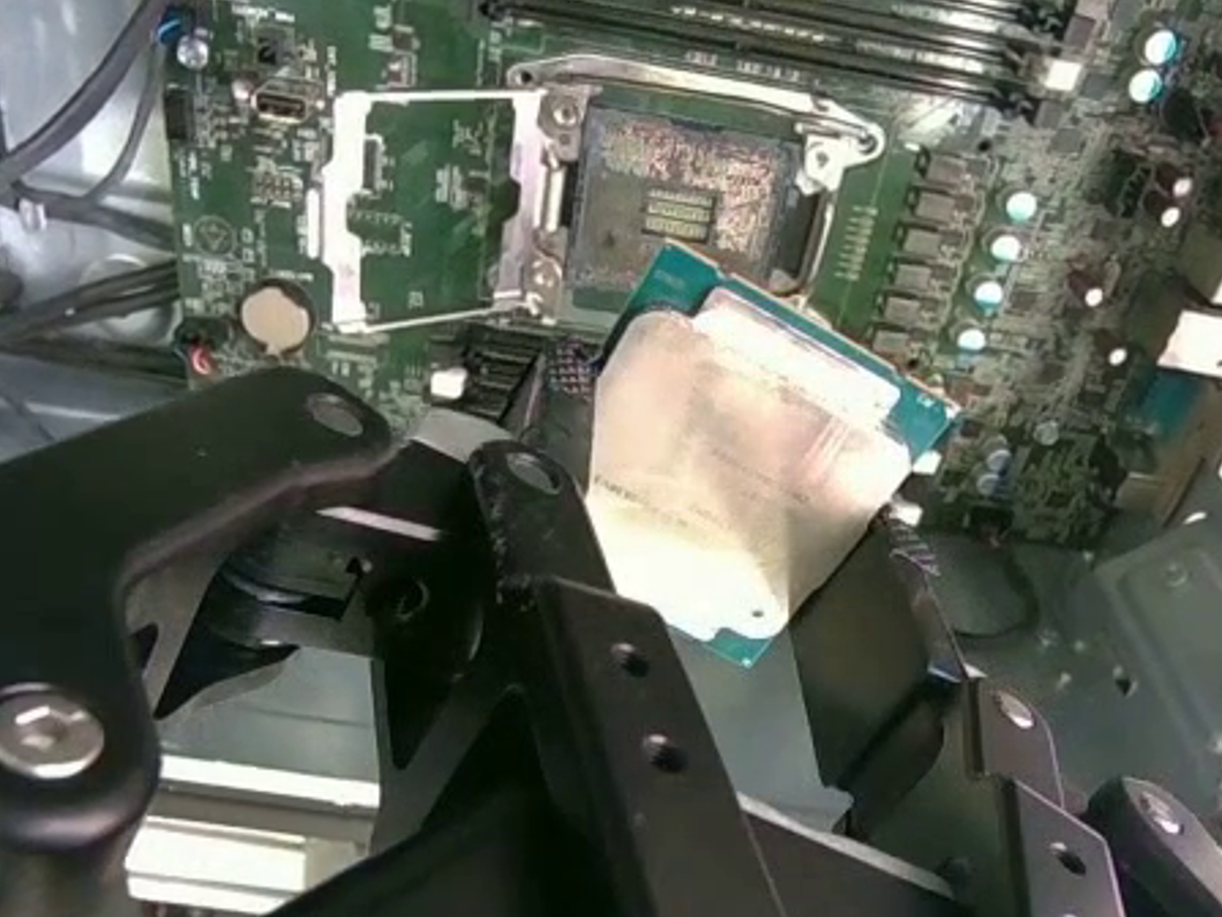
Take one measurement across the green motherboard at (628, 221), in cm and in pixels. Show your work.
Actual span ≈ 28.7 cm
Edges: (178, 221), (1190, 221)
Apparent span = 1190 - 178 = 1012 px
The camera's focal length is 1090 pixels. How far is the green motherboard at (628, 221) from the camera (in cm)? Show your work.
Depth = focal length · actual span / apparent span = 1090 · 28.7 / 1012 = 30.9 cm
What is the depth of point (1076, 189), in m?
0.299
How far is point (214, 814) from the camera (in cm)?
23.4
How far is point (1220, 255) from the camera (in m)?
0.287
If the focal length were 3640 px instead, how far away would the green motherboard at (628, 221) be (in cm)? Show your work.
Depth = focal length · actual span / apparent span = 3640 · 28.7 / 1012 = 103.2 cm
